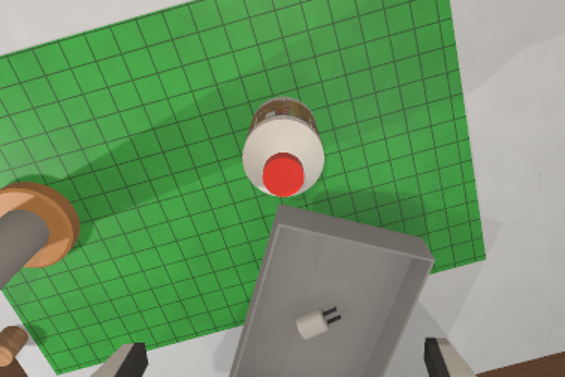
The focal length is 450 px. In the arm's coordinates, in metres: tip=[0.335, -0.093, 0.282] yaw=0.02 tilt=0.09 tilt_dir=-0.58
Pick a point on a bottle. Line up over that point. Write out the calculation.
Bottle: pixel (283, 148)
Where the gripper would land: (285, 91)
Offset right in the image ≈ -0.002 m
Offset up in the image ≈ -0.021 m
Image right, in the arm's axes = (cos(yaw), sin(yaw)) = (cos(0.02), sin(0.02)) = (1.000, 0.020)
Image up, in the arm's axes = (-sin(yaw), cos(yaw)) = (-0.020, 1.000)
Move = offset right * image right + offset up * image up = -0.002 * (1.000, 0.020) + (-0.021) * (-0.020, 1.000) = (-0.002, -0.021) m
Target = tip + move = (0.335, -0.093) + (-0.002, -0.021) = (0.333, -0.114) m
Distance to move = sqrt((-0.002)^2 + (-0.021)^2) = 0.021 m
Lined up before moving (within 0.02 m)? 0.021 >= 0.02, so no
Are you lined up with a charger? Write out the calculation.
Charger: pixel (316, 322)
Where the gripper would land: (285, 91)
Offset right in the image ≈ 0.022 m
Offset up in the image ≈ -0.258 m
Image right, in the arm's axes = (cos(yaw), sin(yaw)) = (cos(0.02), sin(0.02)) = (1.000, 0.020)
Image up, in the arm's axes = (-sin(yaw), cos(yaw)) = (-0.020, 1.000)
Move = offset right * image right + offset up * image up = 0.022 * (1.000, 0.020) + (-0.258) * (-0.020, 1.000) = (0.027, -0.258) m
Target = tip + move = (0.335, -0.093) + (0.027, -0.258) = (0.362, -0.351) m
Distance to move = sqrt(0.027^2 + (-0.258)^2) = 0.259 m
Lined up (within 0.02 m)? 0.259 >= 0.02, so no
